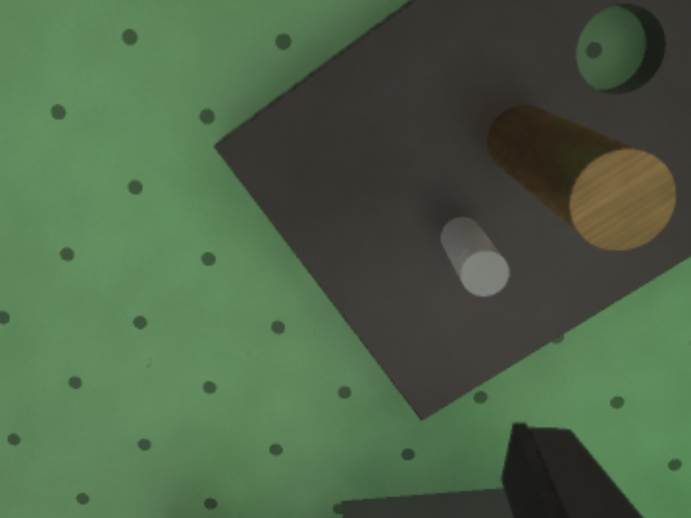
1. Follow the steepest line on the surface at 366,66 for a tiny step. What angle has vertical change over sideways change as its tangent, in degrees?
0
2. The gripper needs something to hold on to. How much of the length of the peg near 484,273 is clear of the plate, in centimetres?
2.8
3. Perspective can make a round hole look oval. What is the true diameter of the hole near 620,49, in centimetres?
2.0
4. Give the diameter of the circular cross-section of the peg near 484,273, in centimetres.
1.0
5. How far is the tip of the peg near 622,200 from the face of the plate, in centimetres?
6.2
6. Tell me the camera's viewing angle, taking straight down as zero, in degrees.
18
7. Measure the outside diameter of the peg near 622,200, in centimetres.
1.7
